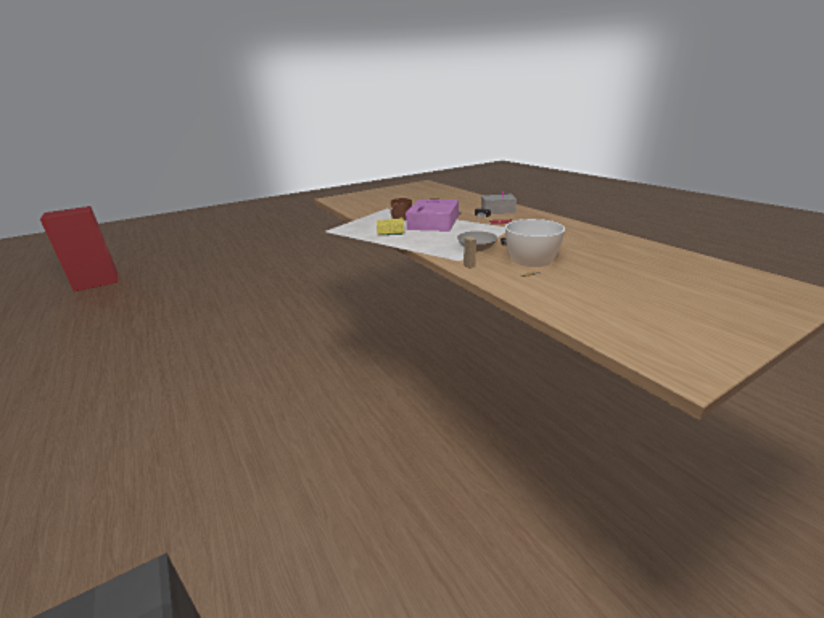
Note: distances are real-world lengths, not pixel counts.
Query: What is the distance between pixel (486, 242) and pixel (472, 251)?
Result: 7.7 inches
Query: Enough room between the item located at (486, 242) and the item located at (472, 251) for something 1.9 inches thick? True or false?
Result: True
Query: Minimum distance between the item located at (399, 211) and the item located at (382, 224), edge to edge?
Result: 3.3 inches
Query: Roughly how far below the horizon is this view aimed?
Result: 28 deg
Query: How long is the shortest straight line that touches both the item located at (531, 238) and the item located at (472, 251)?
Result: 3.6 inches
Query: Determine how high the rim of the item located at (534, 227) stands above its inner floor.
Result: 3.6 inches
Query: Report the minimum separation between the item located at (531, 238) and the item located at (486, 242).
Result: 1.8 inches
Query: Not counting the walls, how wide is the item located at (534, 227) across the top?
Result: 5.9 inches
